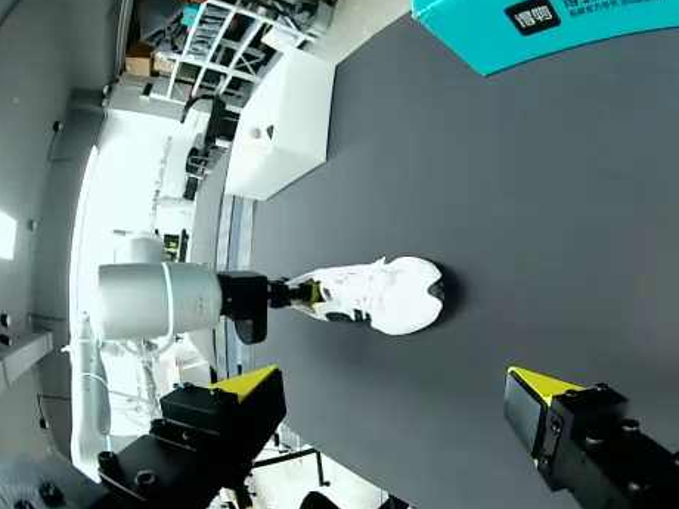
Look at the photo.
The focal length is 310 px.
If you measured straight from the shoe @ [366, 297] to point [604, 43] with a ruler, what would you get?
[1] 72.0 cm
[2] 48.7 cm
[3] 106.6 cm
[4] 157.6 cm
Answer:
[2]
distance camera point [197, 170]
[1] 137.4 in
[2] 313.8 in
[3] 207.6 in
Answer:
[1]
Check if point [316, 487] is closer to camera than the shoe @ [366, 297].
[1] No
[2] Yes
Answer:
[1]
